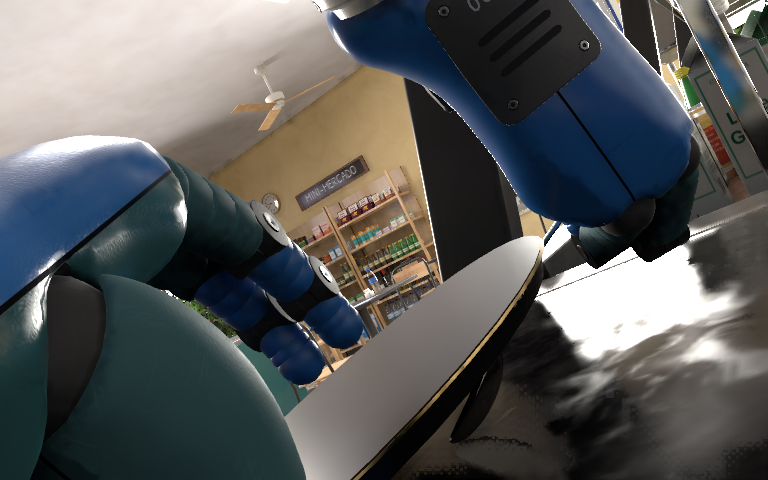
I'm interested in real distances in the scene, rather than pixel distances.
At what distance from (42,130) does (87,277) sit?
5.850 metres

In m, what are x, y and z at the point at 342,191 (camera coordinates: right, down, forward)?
(-0.523, -0.611, 8.123)

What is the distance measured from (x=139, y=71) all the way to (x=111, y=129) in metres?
1.053

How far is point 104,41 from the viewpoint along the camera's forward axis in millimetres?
4352

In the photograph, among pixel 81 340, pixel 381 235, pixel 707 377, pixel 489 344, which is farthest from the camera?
pixel 381 235

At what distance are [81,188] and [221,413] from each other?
0.040 m

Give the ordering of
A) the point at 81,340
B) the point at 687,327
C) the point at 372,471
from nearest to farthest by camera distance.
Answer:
the point at 81,340, the point at 372,471, the point at 687,327

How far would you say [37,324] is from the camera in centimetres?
7.2

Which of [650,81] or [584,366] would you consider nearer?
[650,81]

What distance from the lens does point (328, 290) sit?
184 millimetres

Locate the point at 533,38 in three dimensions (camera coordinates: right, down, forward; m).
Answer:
(0.040, -0.054, 0.172)

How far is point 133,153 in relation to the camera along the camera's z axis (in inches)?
4.66

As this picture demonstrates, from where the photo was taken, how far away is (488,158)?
54.2cm

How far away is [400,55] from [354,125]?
7.768 m

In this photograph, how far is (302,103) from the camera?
7893 mm

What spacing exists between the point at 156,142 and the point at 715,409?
7.092 m

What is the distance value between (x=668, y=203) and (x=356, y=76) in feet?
25.332

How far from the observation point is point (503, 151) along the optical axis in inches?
7.30

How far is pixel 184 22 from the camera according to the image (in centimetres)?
462.1

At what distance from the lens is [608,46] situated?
17.8 centimetres

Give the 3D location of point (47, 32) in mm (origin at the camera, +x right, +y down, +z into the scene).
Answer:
(-2056, -1268, 3941)

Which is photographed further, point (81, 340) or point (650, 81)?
point (650, 81)
